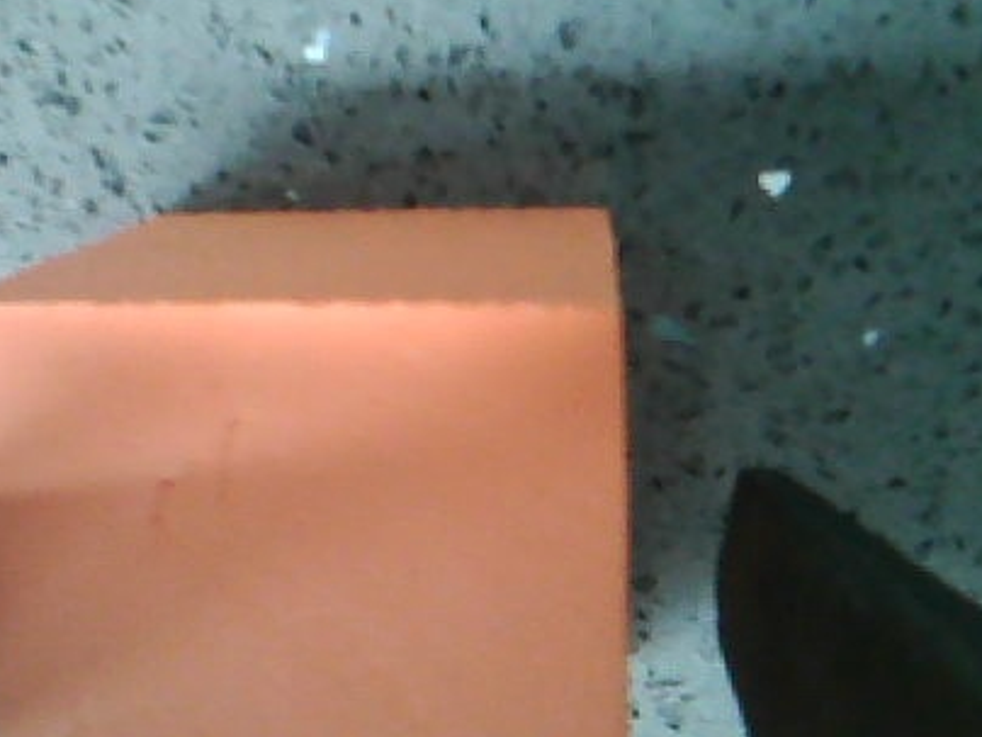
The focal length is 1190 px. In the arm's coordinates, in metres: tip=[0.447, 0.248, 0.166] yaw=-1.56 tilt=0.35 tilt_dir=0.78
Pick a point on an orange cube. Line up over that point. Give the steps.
Orange cube: at (295, 529)
Spot straight below the gripper: (353, 573)
Offset right in the image ~ -0.001 m
Offset up in the image ~ 0.009 m
Image right, in the arm's axes = (cos(yaw), sin(yaw)) = (cos(-1.56), sin(-1.56)) = (0.011, -1.000)
Image up, in the arm's axes = (-sin(yaw), cos(yaw)) = (1.000, 0.011)
Move = offset right * image right + offset up * image up = -0.001 * (0.011, -1.000) + 0.009 * (1.000, 0.011) = (0.009, 0.001) m
Target = tip + move = (0.447, 0.248) + (0.009, 0.001) = (0.456, 0.249) m
Length of the move = sqrt(0.009**2 + 0.001**2) = 0.009 m
Lined up to begin with (within 0.02 m)? 0.009 < 0.02, so yes
